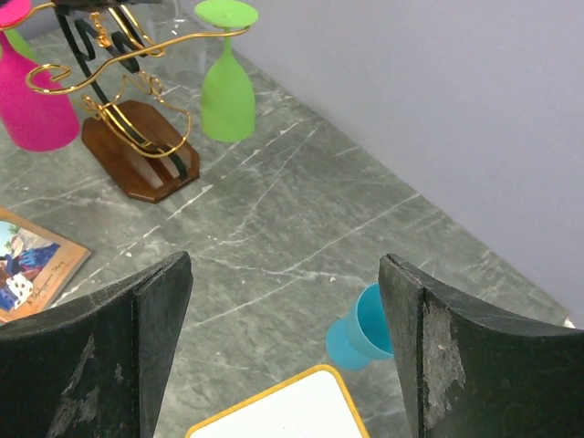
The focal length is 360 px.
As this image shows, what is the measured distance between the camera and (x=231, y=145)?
669 millimetres

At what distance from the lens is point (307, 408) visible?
0.374m

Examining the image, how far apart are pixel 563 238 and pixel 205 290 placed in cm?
54.7

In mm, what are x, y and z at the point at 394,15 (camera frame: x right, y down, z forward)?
(138, -288, 512)

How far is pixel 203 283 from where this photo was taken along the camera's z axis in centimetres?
53.9

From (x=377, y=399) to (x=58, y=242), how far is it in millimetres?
512

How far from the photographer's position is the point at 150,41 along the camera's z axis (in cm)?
38.5

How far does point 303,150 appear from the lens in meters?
0.692

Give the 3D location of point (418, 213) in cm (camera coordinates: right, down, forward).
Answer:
(22.1, -0.4, 66.3)

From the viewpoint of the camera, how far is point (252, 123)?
1.770 ft

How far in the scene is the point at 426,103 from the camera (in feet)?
1.848

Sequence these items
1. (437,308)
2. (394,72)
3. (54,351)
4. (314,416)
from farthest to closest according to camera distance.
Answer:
(394,72)
(314,416)
(437,308)
(54,351)

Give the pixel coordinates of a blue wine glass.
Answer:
[365, 328]

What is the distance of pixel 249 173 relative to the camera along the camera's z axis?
646 mm

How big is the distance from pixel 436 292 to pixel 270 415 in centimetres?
35.4

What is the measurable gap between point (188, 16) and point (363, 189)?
576 millimetres

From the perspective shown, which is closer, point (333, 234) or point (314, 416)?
point (314, 416)

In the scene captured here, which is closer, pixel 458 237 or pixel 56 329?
pixel 56 329
